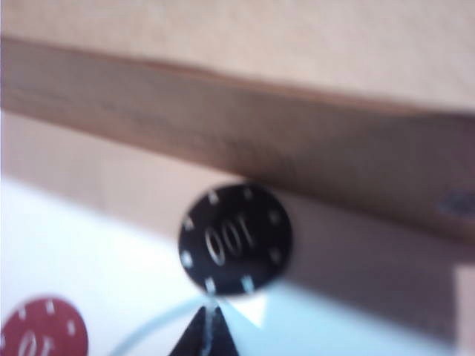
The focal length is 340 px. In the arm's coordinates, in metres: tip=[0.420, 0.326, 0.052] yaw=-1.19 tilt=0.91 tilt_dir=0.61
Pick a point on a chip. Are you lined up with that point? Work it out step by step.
Chip: at (235, 238)
Spot straight below the gripper: (222, 306)
Error right in the picture ≈ 0.004 m
Error up in the picture ≈ 0.021 m
Picture right, in the arm's axes = (cos(yaw), sin(yaw)) = (cos(-1.19), sin(-1.19)) = (0.372, -0.928)
Picture up, in the arm's axes = (-sin(yaw), cos(yaw)) = (0.928, 0.372)
Move = error right × picture right + error up × picture up = 0.004 × (0.372, -0.928) + 0.021 × (0.928, 0.372) = (0.021, 0.004) m
New position = tip + move = (0.420, 0.326) + (0.021, 0.004) = (0.441, 0.330) m
Distance to move = √(0.021² + 0.004²) = 0.021 m
Lined up (within 0.02 m)? 0.021 ≥ 0.02, so no
